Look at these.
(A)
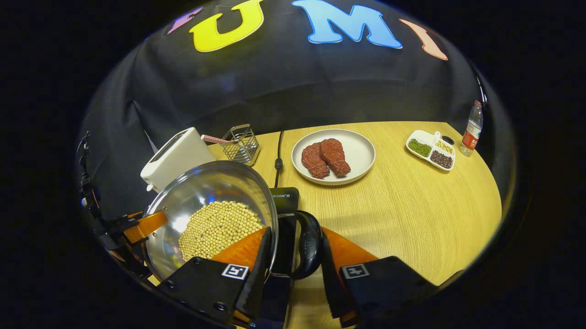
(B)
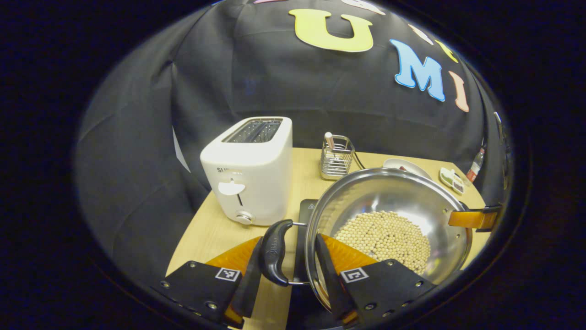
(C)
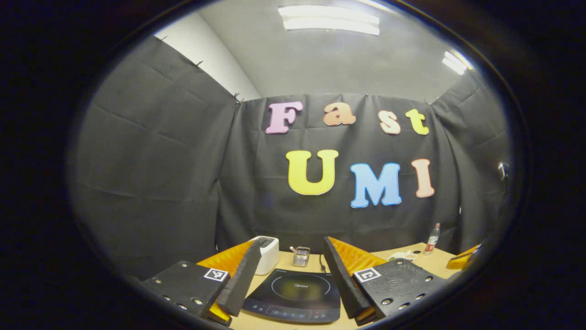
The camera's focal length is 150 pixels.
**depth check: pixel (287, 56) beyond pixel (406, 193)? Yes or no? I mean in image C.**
yes

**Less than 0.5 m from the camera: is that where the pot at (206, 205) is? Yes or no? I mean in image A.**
yes

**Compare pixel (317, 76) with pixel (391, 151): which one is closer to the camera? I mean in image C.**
pixel (391, 151)

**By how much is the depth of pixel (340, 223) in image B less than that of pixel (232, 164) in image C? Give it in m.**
0.93 m

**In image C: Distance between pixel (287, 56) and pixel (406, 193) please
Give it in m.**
2.83 m

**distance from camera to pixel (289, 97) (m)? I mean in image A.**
0.47 m

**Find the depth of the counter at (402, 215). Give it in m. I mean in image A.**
0.21 m

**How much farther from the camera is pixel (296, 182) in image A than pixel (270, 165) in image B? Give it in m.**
0.16 m

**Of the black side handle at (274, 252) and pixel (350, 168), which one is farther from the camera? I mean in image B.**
pixel (350, 168)

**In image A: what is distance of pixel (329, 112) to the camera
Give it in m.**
0.49 m

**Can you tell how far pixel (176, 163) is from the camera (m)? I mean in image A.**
0.28 m

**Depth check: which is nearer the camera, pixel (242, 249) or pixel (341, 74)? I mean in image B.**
pixel (242, 249)

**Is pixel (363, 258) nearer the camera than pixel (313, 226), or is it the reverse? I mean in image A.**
pixel (363, 258)

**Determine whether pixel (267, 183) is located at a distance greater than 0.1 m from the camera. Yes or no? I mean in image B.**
yes

